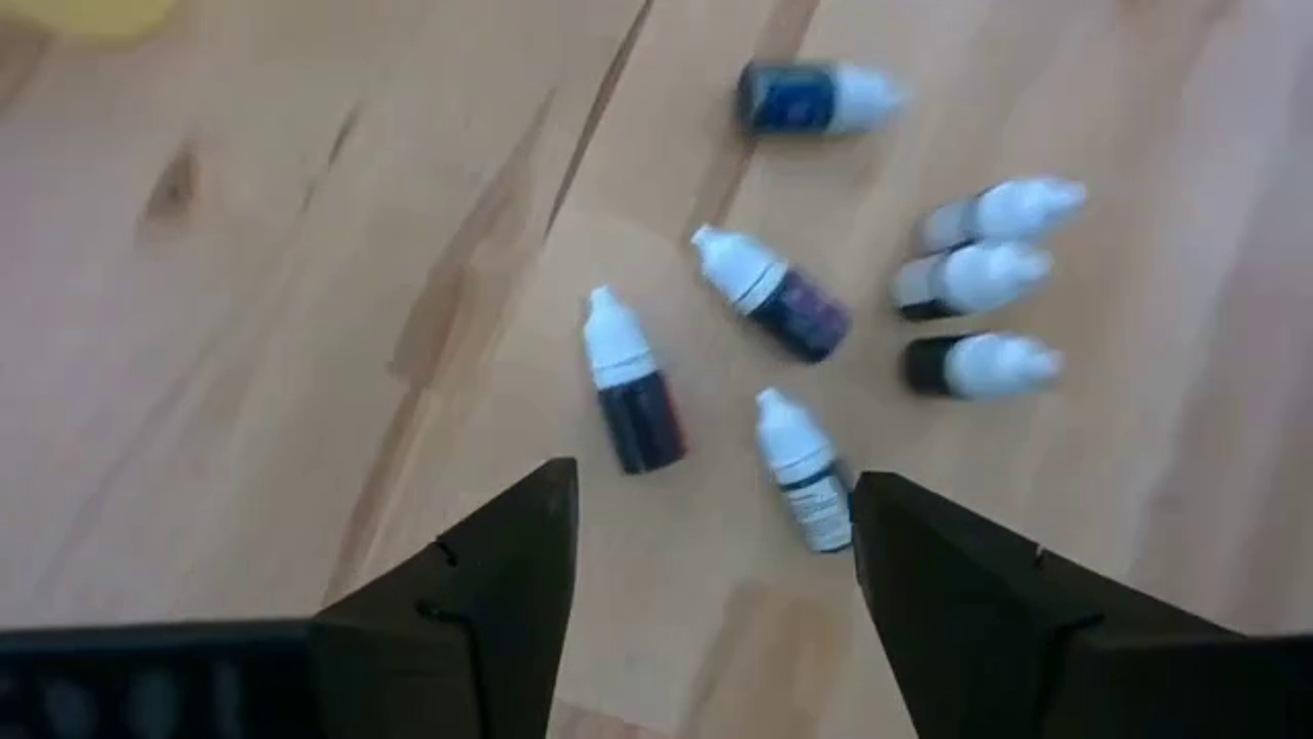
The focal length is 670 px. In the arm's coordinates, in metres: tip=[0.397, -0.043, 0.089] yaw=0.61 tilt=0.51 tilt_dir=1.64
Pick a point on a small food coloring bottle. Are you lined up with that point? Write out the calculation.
Small food coloring bottle: at (641, 413)
Where the gripper would land: (635, 470)
Gap right in the image ≈ 0.001 m
Gap up in the image ≈ 0.015 m
Image right, in the arm's axes = (cos(yaw), sin(yaw)) = (cos(0.61), sin(0.61)) = (0.820, 0.573)
Image up, in the arm's axes = (-sin(yaw), cos(yaw)) = (-0.573, 0.820)
Move = gap right × image right + gap up × image up = 0.001 × (0.820, 0.573) + 0.015 × (-0.573, 0.820) = (-0.008, 0.013) m
Goal = tip + move = (0.397, -0.043) + (-0.008, 0.013) = (0.389, -0.030) m
Length of the move = √((-0.008)² + 0.013²) = 0.015 m
Lined up (within 0.02 m)? 0.015 < 0.02, so yes
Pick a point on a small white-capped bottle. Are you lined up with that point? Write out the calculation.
Small white-capped bottle: at (809, 473)
Where the gripper would land: (635, 470)
Gap right in the image ≈ 0.047 m
Gap up in the image ≈ -0.001 m
Image right, in the arm's axes = (cos(yaw), sin(yaw)) = (cos(0.61), sin(0.61)) = (0.820, 0.573)
Image up, in the arm's axes = (-sin(yaw), cos(yaw)) = (-0.573, 0.820)
Move = gap right × image right + gap up × image up = 0.047 × (0.820, 0.573) + (-0.001) × (-0.573, 0.820) = (0.039, 0.026) m
Goal = tip + move = (0.397, -0.043) + (0.039, 0.026) = (0.436, -0.017) m
Length of the move = √(0.039² + 0.026²) = 0.047 m
Lined up (within 0.02 m)? 0.047 ≥ 0.02, so no
